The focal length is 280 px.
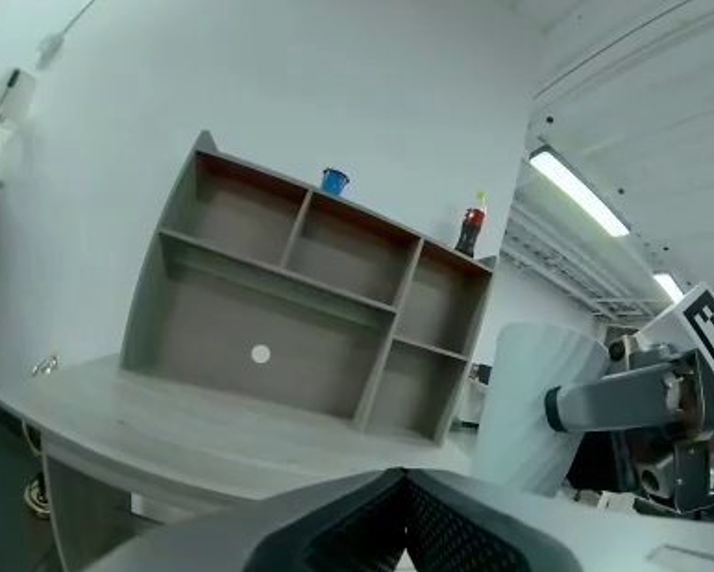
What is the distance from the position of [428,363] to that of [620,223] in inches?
90.23

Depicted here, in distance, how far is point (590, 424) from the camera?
9.8cm

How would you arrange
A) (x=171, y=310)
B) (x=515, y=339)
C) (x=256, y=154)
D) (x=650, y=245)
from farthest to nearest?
(x=650, y=245)
(x=256, y=154)
(x=171, y=310)
(x=515, y=339)

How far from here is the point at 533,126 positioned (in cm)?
190.3

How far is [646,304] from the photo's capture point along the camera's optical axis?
3140mm

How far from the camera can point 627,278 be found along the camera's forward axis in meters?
2.995

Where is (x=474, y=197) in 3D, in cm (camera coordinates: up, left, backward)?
(33.2, -41.0, -94.7)

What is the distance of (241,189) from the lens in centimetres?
79.0

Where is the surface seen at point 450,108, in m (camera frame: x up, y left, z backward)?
(0.686, -0.325, -0.960)

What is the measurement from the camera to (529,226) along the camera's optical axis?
9.803 feet

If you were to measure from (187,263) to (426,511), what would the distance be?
0.834 meters

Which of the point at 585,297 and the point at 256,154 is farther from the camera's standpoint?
the point at 585,297

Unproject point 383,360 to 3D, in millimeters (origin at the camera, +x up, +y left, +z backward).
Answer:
(-190, -67, -698)

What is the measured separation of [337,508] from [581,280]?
5.046 meters

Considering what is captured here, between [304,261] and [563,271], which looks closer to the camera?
[304,261]

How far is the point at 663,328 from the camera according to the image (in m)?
0.125

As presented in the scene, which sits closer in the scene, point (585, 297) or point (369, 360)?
point (369, 360)

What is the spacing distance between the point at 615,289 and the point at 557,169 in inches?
125.00

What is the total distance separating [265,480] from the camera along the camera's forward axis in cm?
37.0

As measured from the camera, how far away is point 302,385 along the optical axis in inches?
30.57

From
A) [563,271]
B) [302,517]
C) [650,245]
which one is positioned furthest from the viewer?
[563,271]

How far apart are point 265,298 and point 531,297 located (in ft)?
14.115

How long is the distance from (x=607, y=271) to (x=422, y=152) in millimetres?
3943
